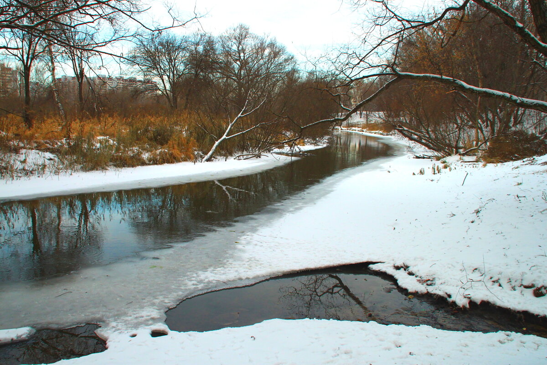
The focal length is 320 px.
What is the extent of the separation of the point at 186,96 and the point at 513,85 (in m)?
25.9

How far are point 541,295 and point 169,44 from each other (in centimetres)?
3181

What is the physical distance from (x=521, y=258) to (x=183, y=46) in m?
32.6

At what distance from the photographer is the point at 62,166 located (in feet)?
39.2

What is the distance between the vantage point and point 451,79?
5336 mm

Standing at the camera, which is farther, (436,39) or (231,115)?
(231,115)

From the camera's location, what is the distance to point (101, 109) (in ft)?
20.3

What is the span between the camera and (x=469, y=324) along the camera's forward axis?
3.54 metres

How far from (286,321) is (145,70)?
28534 mm

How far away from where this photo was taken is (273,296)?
13.6ft

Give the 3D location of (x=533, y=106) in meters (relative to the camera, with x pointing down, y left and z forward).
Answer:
(-1.18, -4.07, 5.07)

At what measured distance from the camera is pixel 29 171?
36.0 ft

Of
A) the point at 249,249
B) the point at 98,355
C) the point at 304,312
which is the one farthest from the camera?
the point at 249,249

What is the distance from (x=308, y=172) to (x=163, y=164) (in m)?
6.78

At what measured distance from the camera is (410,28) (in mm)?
5730

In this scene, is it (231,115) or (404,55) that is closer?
(404,55)

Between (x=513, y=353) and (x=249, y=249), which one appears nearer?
(x=513, y=353)

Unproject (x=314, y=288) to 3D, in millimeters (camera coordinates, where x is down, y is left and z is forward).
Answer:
(1443, -564, 4426)

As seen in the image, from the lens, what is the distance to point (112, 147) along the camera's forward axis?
13.6 meters

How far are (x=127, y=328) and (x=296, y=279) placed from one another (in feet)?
7.39

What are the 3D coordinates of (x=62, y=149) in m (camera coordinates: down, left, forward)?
(-1.27, 8.10, 12.43)

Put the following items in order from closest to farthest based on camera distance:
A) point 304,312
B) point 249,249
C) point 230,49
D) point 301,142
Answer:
point 304,312 < point 249,249 < point 301,142 < point 230,49

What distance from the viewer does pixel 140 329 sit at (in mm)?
3285
